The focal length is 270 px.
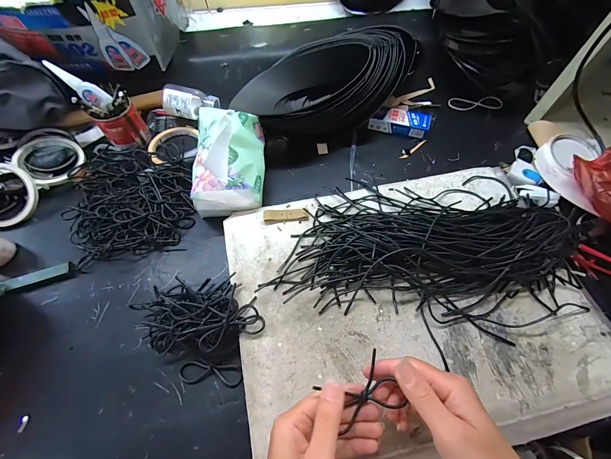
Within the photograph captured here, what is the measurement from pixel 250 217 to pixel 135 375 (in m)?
0.22

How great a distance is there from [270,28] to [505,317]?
0.62 meters

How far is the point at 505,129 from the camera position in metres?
0.50

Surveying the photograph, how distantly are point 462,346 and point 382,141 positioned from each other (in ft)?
1.12

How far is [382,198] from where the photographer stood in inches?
15.28

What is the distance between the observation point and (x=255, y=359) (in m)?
0.29

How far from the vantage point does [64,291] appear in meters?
0.36

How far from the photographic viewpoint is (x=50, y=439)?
27.4 centimetres

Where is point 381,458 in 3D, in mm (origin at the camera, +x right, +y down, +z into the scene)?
(69, 209, 250)

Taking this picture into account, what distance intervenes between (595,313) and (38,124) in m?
0.79

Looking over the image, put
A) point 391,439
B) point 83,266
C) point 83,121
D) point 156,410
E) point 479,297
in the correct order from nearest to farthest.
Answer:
1. point 391,439
2. point 156,410
3. point 479,297
4. point 83,266
5. point 83,121

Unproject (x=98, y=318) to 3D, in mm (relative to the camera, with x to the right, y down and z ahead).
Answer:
(-256, 110, 337)

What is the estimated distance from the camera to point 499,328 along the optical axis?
0.987ft

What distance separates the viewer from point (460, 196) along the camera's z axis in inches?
15.37

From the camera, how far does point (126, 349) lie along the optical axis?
0.32 meters

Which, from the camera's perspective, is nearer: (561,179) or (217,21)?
(561,179)

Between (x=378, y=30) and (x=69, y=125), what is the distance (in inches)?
21.64

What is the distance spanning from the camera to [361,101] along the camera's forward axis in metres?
0.45

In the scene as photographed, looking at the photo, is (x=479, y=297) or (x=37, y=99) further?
(x=37, y=99)

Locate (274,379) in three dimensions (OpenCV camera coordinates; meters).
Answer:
(-0.032, 0.154, 0.281)

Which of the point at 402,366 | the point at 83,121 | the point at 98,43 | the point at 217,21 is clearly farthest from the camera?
the point at 217,21

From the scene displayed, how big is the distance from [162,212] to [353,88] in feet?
1.10
